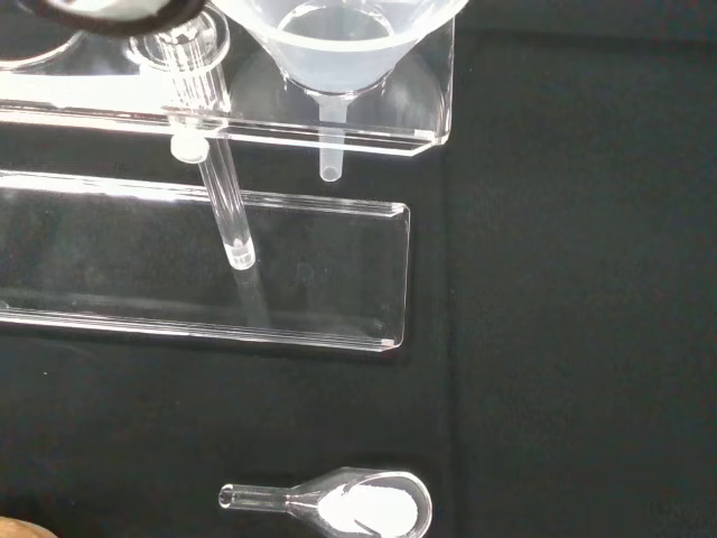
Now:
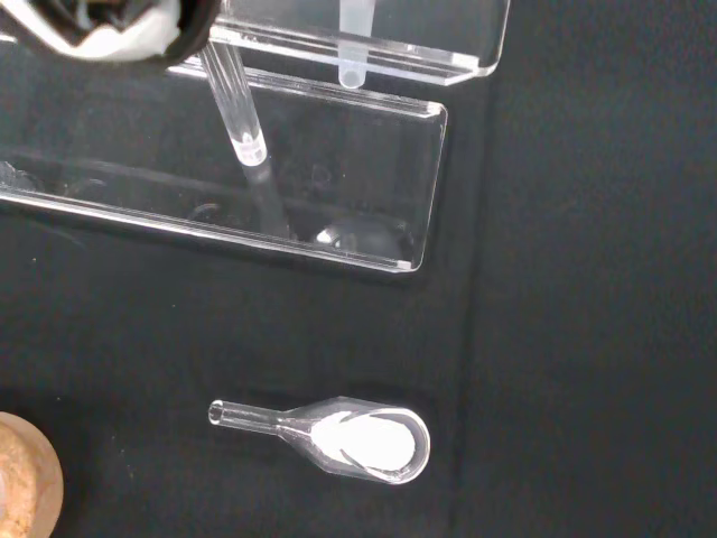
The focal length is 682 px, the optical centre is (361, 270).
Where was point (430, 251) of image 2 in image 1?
[409, 329]
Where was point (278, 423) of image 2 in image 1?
[286, 499]
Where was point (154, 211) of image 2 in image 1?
[155, 318]
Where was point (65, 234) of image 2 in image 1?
[74, 347]
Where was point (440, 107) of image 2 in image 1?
[403, 206]
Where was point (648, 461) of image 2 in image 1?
[633, 500]
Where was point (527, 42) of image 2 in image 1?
[468, 149]
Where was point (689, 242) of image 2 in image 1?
[634, 300]
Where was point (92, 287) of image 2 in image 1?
[101, 392]
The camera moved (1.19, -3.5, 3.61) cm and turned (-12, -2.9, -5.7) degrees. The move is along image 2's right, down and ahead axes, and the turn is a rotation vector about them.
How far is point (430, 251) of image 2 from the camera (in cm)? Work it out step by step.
Same point in image 1: (409, 329)
Lens distortion: small
With the camera's turn undone = (409, 329) rotated by (12, 2.9, 5.7) degrees = (445, 192)
Shift in y = 192 − 251 = -59 px
Pixels from centre = 192 − 270 = -78 px
Depth = (focal length × move down − pixels from centre × move ahead) / shift = (682 × (-3.5) − (-78) × 3.61) / (-59) = (-2387 − (-281.58)) / (-59) = -2105.42 / (-59) = 35.7 cm
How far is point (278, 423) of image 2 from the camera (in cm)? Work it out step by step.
Same point in image 1: (286, 499)
Lens distortion: small
With the camera's turn undone = (286, 499) rotated by (12, 2.9, 5.7) degrees = (309, 342)
Shift in y = 342 − 423 = -81 px
Pixels from centre = 342 − 270 = 72 px
Depth = (focal length × move down − pixels from centre × move ahead) / shift = (682 × (-3.5) − 72 × 3.61) / (-81) = (-2387 − 259.92) / (-81) = -2646.92 / (-81) = 32.7 cm
